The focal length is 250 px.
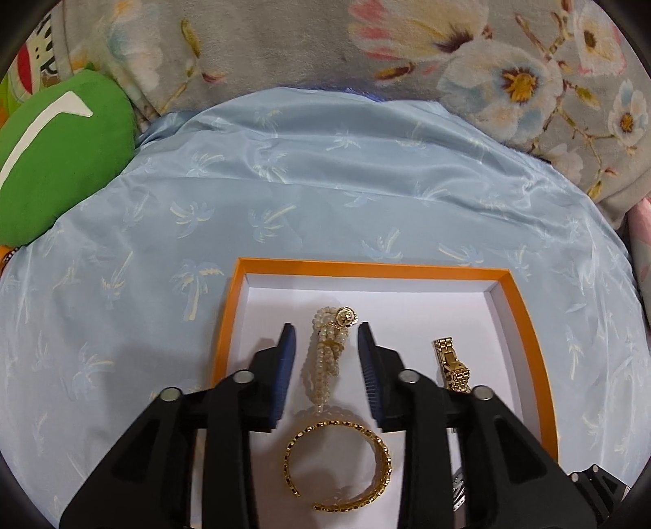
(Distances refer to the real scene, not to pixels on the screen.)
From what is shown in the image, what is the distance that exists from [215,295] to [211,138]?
0.698ft

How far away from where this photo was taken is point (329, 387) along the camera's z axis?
0.133 meters

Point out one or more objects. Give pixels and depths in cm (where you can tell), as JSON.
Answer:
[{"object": "gold bangle", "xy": [338, 464]}, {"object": "gold watch", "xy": [450, 364], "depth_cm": 13.8}, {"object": "pink cushion", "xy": [643, 228]}, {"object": "green cushion", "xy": [53, 159]}, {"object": "floral blanket", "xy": [366, 49]}, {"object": "pearl bracelet", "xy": [330, 354]}]

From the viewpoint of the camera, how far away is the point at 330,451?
10.9cm

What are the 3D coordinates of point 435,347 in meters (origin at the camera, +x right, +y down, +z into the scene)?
(0.075, 0.057, 0.152)

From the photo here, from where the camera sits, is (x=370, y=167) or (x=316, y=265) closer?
(x=316, y=265)

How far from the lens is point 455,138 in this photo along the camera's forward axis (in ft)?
0.801

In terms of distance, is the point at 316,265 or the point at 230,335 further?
the point at 316,265

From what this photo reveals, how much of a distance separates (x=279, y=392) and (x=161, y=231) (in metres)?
0.194

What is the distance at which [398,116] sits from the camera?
0.240m

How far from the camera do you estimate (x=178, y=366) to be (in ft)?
0.424

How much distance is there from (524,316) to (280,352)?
0.568ft

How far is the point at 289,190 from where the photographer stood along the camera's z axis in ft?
0.796

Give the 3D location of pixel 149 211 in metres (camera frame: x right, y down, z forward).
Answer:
(-0.181, -0.054, 0.206)

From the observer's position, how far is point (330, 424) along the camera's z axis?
4.64 inches

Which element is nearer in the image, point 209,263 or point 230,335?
point 230,335

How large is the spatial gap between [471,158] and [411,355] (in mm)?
253

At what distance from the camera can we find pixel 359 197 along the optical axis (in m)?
0.245
